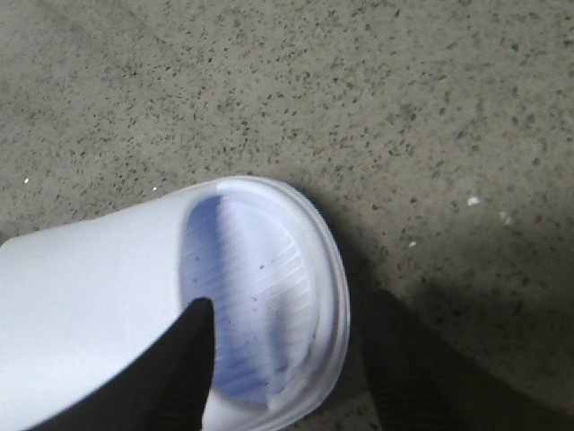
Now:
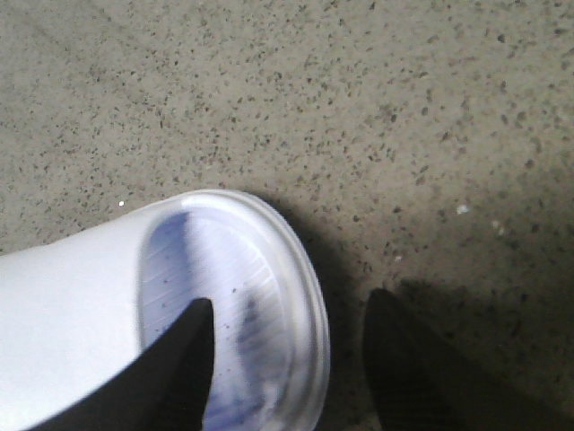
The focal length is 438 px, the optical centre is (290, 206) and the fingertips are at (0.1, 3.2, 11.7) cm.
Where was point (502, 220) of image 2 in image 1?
[509, 211]
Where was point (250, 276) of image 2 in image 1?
[278, 253]
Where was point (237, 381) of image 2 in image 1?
[263, 347]
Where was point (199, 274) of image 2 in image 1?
[229, 252]
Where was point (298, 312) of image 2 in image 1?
[323, 286]
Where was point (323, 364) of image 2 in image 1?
[344, 331]
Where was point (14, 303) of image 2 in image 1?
[65, 268]
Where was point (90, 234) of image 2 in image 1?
[128, 213]
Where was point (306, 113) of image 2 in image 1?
[331, 110]
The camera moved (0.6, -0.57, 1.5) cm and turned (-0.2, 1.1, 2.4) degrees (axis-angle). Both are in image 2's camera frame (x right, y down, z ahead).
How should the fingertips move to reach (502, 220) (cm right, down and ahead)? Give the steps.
Same point in image 1: (509, 211)
Lens distortion: small
Without the rotation = (509, 211) rotated by (0.2, -1.1, -2.4) degrees = (499, 201)
Parallax in y = 201 - 220 = -19 px
Pixels from centre = 201 - 206 = -5 px
Depth = (focal length * move down - pixels from centre * move ahead) / parallax = (438 * (-0.57) - (-5) * 1.5) / (-19) = (-249.66 - (-7.5)) / (-19) = -242.16 / (-19) = 12.7 cm
Right of the camera = (x - centre x) * depth / focal length = (502 - 290) * 12.7 / 438 = 6.1 cm
Down from the camera = (y - centre y) * depth / focal length = (220 - 206) * 12.7 / 438 = 0.4 cm
From the fingertips = (right, down, depth) - fingertips = (6.1, 0.4, 12.7) - (0.1, 3.2, 11.7) = (6.0, -2.8, 1.0) cm
Is that point where the fingertips would close? no
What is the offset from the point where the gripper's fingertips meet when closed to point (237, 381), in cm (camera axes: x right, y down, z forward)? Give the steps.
Same point in image 1: (263, 347)
Lens distortion: small
Without the rotation = (263, 347) rotated by (0.2, -1.1, -2.4) degrees = (260, 347)
Parallax in y = 347 - 381 = -34 px
Pixels from centre = 347 - 206 = 141 px
Depth = (focal length * move down - pixels from centre * move ahead) / parallax = (438 * (-0.57) - 141 * 1.5) / (-34) = (-249.66 - 211.5) / (-34) = -461.16 / (-34) = 13.6 cm
Right of the camera = (x - centre x) * depth / focal length = (237 - 290) * 13.6 / 438 = -1.6 cm
Down from the camera = (y - centre y) * depth / focal length = (381 - 206) * 13.6 / 438 = 5.4 cm
From the fingertips = (right, down, depth) - fingertips = (-1.6, 5.4, 13.6) - (0.1, 3.2, 11.7) = (-1.7, 2.2, 1.9) cm
Is that point where the fingertips would close? no
